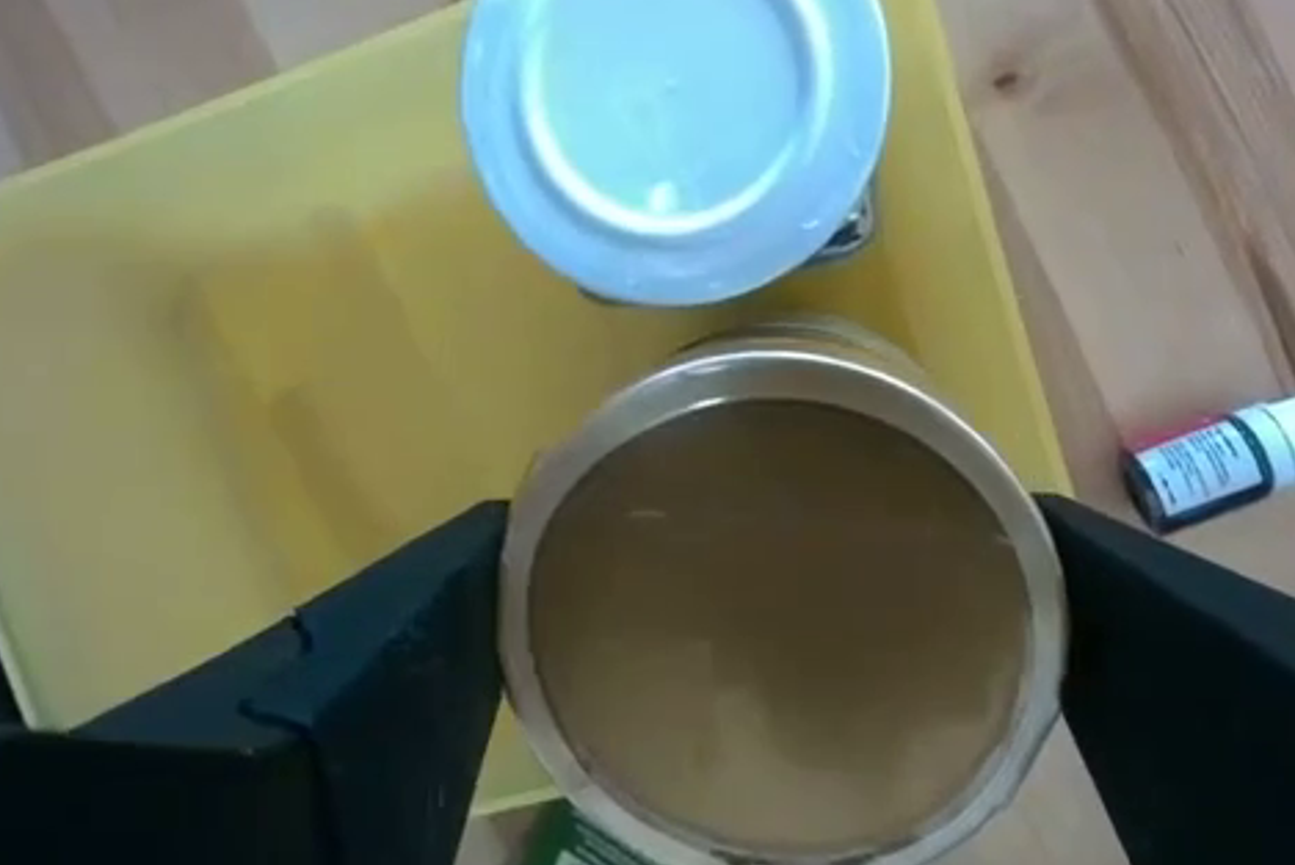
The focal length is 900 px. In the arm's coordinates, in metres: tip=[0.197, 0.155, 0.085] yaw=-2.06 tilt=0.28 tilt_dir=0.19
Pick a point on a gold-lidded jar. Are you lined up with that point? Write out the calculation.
Gold-lidded jar: at (780, 603)
Where the gripper would land: (792, 542)
Gap right in the image ≈ 0.000 m
Gap up in the image ≈ -0.001 m
Image right, in the arm's axes = (cos(yaw), sin(yaw)) = (cos(-2.06), sin(-2.06)) = (-0.470, -0.883)
Image up, in the arm's axes = (-sin(yaw), cos(yaw)) = (0.883, -0.470)
Move = gap right · image right + gap up · image up = 0.000 · (-0.470, -0.883) + (-0.001) · (0.883, -0.470) = (-0.001, 0.000) m
Target = tip + move = (0.197, 0.155) + (-0.001, 0.000) = (0.196, 0.155) m
Length of the move = √((-0.001)² + 0.000²) = 0.001 m
Lined up (within 0.02 m)? 0.001 < 0.02, so yes
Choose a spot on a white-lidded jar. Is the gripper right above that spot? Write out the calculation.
White-lidded jar: at (675, 95)
Where the gripper would land: (792, 542)
Gap right in the image ≈ -0.012 m
Gap up in the image ≈ 0.050 m
Image right, in the arm's axes = (cos(yaw), sin(yaw)) = (cos(-2.06), sin(-2.06)) = (-0.470, -0.883)
Image up, in the arm's axes = (-sin(yaw), cos(yaw)) = (0.883, -0.470)
Move = gap right · image right + gap up · image up = -0.012 · (-0.470, -0.883) + 0.050 · (0.883, -0.470) = (0.050, -0.013) m
Target = tip + move = (0.197, 0.155) + (0.050, -0.013) = (0.247, 0.142) m
Length of the move = √(0.050² + (-0.013)²) = 0.052 m
Lined up (within 0.02 m)? 0.052 ≥ 0.02, so no
